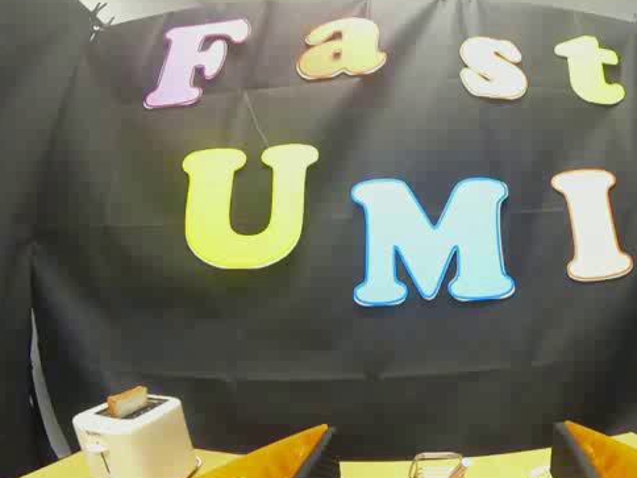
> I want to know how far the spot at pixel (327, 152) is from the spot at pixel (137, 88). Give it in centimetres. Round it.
70
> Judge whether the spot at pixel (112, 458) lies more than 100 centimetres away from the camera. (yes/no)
no
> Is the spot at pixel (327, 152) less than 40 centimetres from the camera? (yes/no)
no
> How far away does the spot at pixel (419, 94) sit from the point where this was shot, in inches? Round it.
36
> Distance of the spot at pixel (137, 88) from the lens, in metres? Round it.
1.17
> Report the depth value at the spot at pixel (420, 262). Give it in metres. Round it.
0.83
